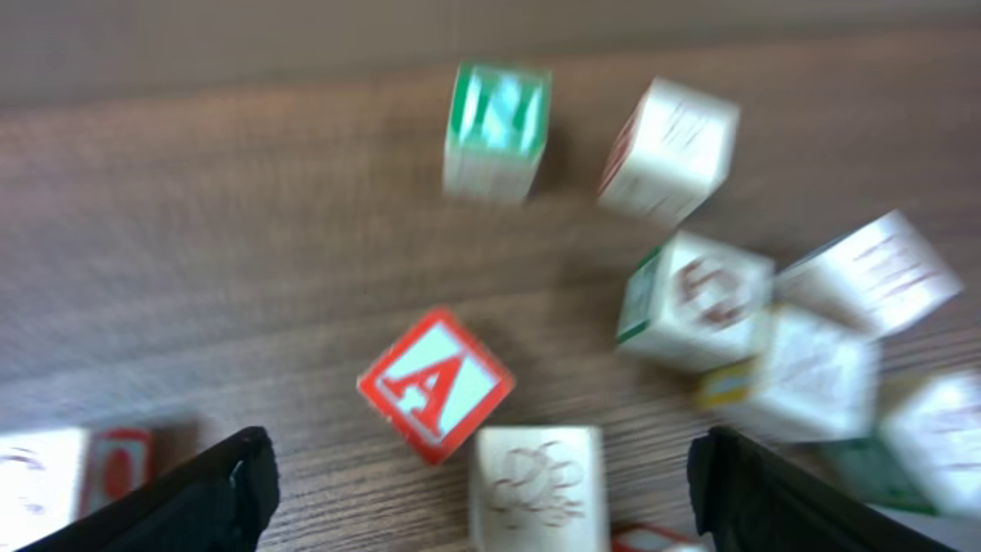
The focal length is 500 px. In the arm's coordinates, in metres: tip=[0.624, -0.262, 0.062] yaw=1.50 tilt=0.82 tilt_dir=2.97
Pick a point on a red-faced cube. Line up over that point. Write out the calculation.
Red-faced cube: at (437, 382)
Spot straight below the gripper: (473, 456)
Offset right in the image ≈ -0.010 m
Offset up in the image ≈ 0.017 m
Image right, in the arm's axes = (cos(yaw), sin(yaw)) = (cos(1.50), sin(1.50)) = (0.071, 0.997)
Image up, in the arm's axes = (-sin(yaw), cos(yaw)) = (-0.997, 0.071)
Move = offset right × image right + offset up × image up = -0.010 × (0.071, 0.997) + 0.017 × (-0.997, 0.071) = (-0.018, -0.009) m
New position = tip + move = (0.624, -0.262) + (-0.018, -0.009) = (0.606, -0.271) m
Distance to move = √((-0.018)² + (-0.009)²) = 0.02012 m
Lined up before moving (within 0.02 m)? 0.02012 ≥ 0.02, so no
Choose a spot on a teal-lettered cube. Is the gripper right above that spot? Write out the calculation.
Teal-lettered cube: at (498, 112)
Spot straight below the gripper: (473, 456)
Offset right in the image ≈ 0.005 m
Offset up in the image ≈ 0.107 m
Image right, in the arm's axes = (cos(yaw), sin(yaw)) = (cos(1.50), sin(1.50)) = (0.071, 0.997)
Image up, in the arm's axes = (-sin(yaw), cos(yaw)) = (-0.997, 0.071)
Move = offset right × image right + offset up × image up = 0.005 × (0.071, 0.997) + 0.107 × (-0.997, 0.071) = (-0.106, 0.013) m
New position = tip + move = (0.624, -0.262) + (-0.106, 0.013) = (0.518, -0.249) m
Distance to move = √((-0.106)² + 0.013²) = 0.107 m
Lined up (within 0.02 m)? 0.107 ≥ 0.02, so no
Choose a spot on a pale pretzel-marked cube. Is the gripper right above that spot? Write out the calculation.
Pale pretzel-marked cube: at (693, 315)
Spot straight below the gripper: (473, 456)
Offset right in the image ≈ 0.062 m
Offset up in the image ≈ 0.039 m
Image right, in the arm's axes = (cos(yaw), sin(yaw)) = (cos(1.50), sin(1.50)) = (0.071, 0.997)
Image up, in the arm's axes = (-sin(yaw), cos(yaw)) = (-0.997, 0.071)
Move = offset right × image right + offset up × image up = 0.062 × (0.071, 0.997) + 0.039 × (-0.997, 0.071) = (-0.034, 0.065) m
New position = tip + move = (0.624, -0.262) + (-0.034, 0.065) = (0.590, -0.197) m
Distance to move = √((-0.034)² + 0.065²) = 0.073 m
Lined up (within 0.02 m)? 0.073 ≥ 0.02, so no
